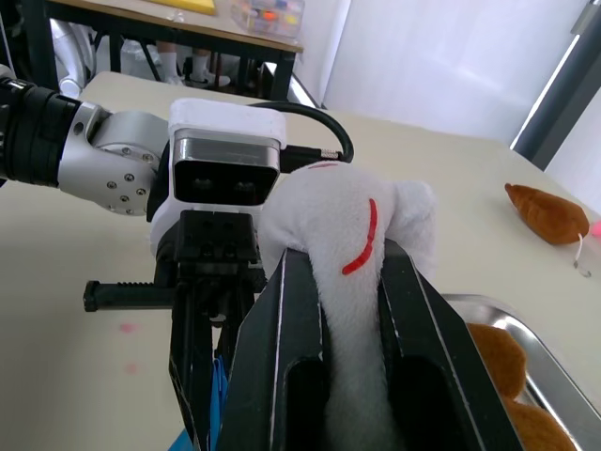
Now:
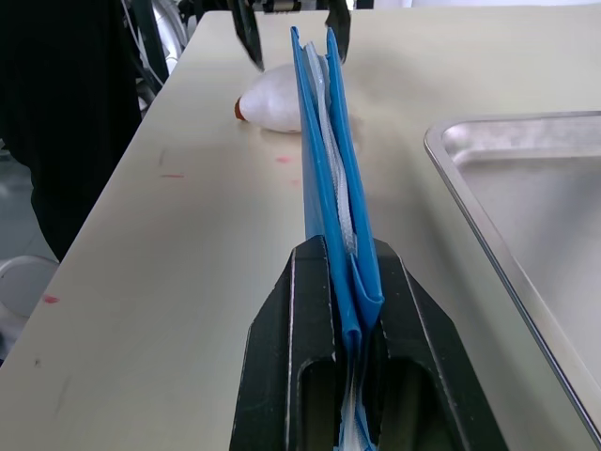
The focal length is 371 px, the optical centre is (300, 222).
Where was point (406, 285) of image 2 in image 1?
on the gripper
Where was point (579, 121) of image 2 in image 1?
hidden
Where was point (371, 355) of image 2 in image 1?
on the gripper
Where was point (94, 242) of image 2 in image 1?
out of view
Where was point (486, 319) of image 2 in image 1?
out of view
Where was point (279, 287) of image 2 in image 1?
on the gripper
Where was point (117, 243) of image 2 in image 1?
out of view
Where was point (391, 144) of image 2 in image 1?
hidden
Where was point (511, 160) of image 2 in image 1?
hidden
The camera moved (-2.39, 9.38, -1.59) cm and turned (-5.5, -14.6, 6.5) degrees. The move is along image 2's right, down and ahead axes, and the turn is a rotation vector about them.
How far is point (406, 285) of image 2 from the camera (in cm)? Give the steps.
Same point in image 1: it moves with the camera, so can't triangulate
Estimated depth ~ 7.0 cm
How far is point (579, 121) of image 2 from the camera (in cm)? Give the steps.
Same point in image 1: hidden, so can't triangulate
Estimated depth ~ 25.3 cm
